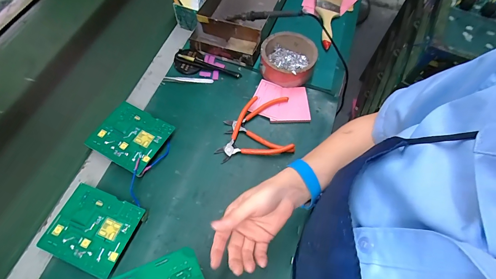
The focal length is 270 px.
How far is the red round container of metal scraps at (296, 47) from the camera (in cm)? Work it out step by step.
Edge pixels: (260, 59), (317, 59)
Actual size across the line of sight ≈ 12.9 cm
Size in the image = 317 - 260 = 57 px
Depth = focal length * actual size / size in the image = 270 * 12.9 / 57 = 61.1 cm
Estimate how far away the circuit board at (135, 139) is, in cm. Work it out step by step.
Edge pixels: (103, 120), (157, 152)
Actual size across the line of sight ≈ 12.1 cm
Size in the image = sqrt((157 - 103)^2 + (152 - 120)^2) = 63 px
Depth = focal length * actual size / size in the image = 270 * 12.1 / 63 = 51.9 cm
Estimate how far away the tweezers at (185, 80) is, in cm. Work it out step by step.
Edge pixels: (163, 78), (213, 81)
Actual size across the line of sight ≈ 11.7 cm
Size in the image = sqrt((213 - 163)^2 + (81 - 78)^2) = 50 px
Depth = focal length * actual size / size in the image = 270 * 11.7 / 50 = 63.2 cm
